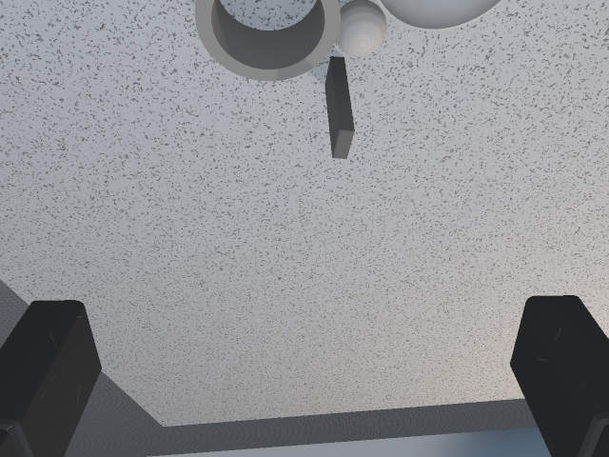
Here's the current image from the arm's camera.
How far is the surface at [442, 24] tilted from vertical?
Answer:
16°
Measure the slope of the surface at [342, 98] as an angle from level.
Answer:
90°
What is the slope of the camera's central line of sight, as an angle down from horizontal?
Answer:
36°
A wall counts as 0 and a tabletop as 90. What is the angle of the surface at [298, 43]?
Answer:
0°
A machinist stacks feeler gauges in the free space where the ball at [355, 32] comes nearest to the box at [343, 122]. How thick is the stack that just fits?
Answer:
20 mm
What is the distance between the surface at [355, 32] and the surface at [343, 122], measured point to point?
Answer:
63 mm
